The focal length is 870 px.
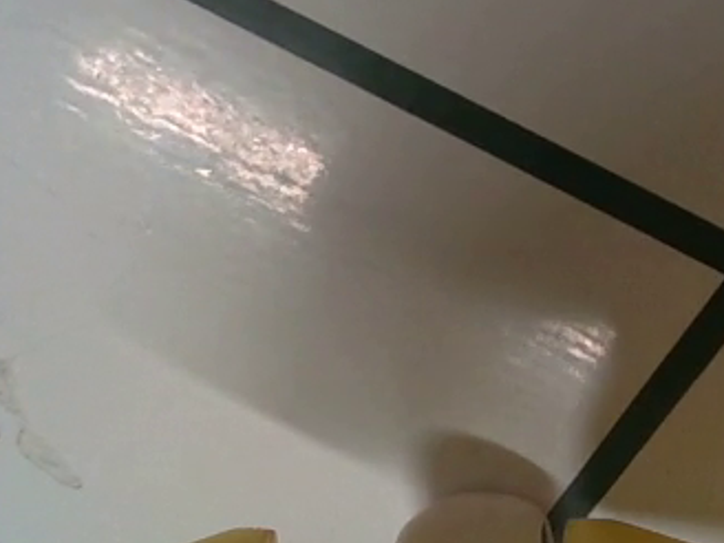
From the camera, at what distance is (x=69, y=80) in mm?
94

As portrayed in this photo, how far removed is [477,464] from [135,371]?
0.145 ft

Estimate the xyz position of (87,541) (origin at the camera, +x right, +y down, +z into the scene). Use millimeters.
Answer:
(-40, 40, 131)

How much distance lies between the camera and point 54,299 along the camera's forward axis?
0.110 meters

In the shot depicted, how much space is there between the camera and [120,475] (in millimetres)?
121

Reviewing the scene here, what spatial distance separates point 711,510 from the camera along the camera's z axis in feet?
0.313

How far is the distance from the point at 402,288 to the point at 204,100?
29 mm

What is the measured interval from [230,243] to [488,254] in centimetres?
2.9

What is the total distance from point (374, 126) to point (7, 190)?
4.7cm

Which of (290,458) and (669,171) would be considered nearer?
(669,171)

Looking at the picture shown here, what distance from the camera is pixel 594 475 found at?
0.321ft

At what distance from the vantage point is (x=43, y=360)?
4.54 inches

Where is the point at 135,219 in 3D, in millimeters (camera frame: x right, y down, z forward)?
(-26, -6, 100)

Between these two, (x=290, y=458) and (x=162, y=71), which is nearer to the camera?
(x=162, y=71)

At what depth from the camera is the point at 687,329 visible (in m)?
0.086

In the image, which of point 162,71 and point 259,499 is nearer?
point 162,71

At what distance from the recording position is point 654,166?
80 millimetres

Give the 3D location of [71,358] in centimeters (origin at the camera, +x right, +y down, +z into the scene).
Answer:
(-3.7, 1.1, 11.4)

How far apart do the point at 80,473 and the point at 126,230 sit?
42mm

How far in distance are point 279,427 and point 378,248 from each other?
0.030 metres

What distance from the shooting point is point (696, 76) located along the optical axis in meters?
0.075
